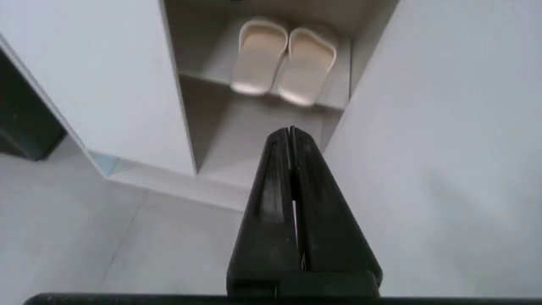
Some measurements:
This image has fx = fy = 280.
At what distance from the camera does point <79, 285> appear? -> Point <79, 285> has a depth from the camera of 22.6 inches.
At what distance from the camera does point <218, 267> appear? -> Point <218, 267> has a depth from the camera of 23.9 inches.
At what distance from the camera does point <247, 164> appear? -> Point <247, 164> has a depth from the camera of 25.1 inches.
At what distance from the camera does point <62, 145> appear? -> Point <62, 145> has a depth from the camera of 29.4 inches.
